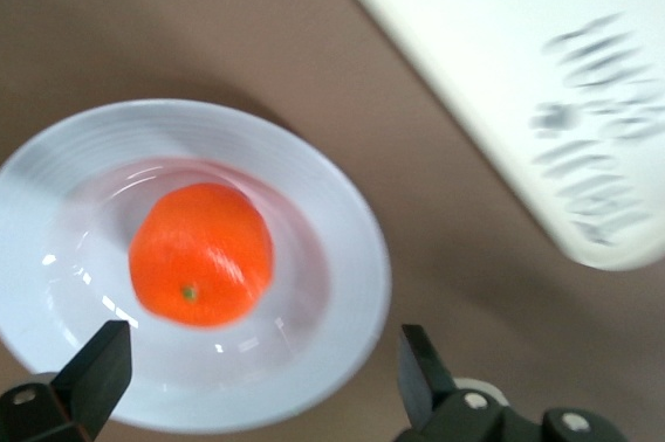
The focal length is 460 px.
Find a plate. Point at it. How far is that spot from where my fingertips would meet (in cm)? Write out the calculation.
Where the fingertips would meet: at (265, 349), depth ≈ 16.4 cm
Plate: at (62, 208), depth ≈ 23.6 cm
Ahead = object depth - fingertip depth = 23.6 - 16.4 = 7.2 cm
Right of the fingertips ≈ -11.1 cm
Down from the fingertips ≈ -4.6 cm
Distance = √(ahead² + right² + down²) = √(7.2² + (-11.1)² + (-4.6)²) = 14.0 cm
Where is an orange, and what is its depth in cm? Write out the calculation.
Location: (200, 249)
Opposite edges: (129, 254), (272, 254)
Apparent span = 272 - 129 = 143 px
Physical span ≈ 7.1 cm
Depth = focal length × physical span / apparent span = 460 × 7.1 / 143 = 22.8 cm
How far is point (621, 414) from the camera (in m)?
0.33
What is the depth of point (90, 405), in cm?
12.1
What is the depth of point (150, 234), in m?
0.22
